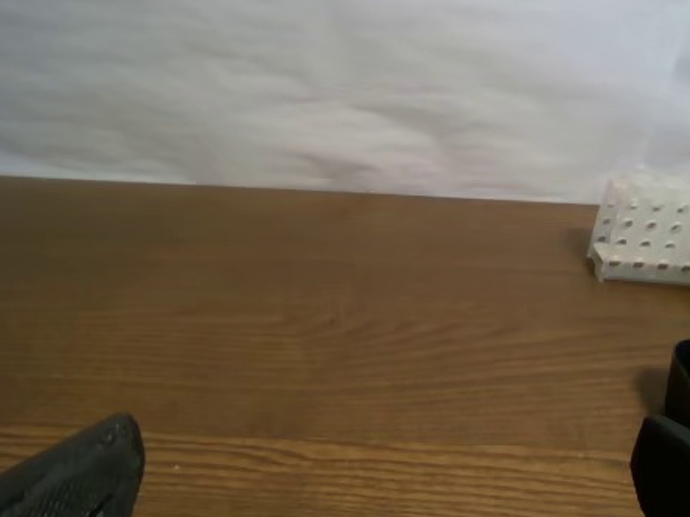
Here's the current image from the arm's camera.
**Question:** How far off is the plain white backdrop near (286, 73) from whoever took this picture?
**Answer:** Approximately 57.2 cm

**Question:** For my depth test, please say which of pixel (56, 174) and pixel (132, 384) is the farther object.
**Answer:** Pixel (56, 174)

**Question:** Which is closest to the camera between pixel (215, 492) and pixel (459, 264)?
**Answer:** Pixel (215, 492)

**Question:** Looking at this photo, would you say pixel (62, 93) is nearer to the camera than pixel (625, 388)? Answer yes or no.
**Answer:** No

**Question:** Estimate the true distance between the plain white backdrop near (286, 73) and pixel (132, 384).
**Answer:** Approximately 37.5 cm

